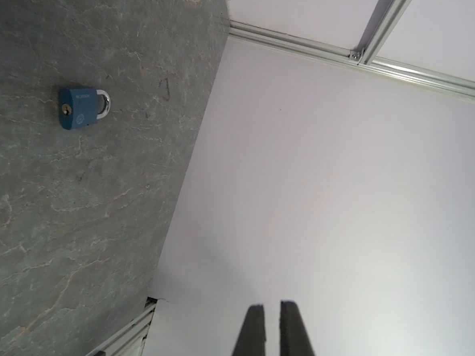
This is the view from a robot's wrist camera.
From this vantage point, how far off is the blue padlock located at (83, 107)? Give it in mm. Maybe 273 mm.
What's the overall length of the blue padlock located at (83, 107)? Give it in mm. Roughly 58 mm at its longest.
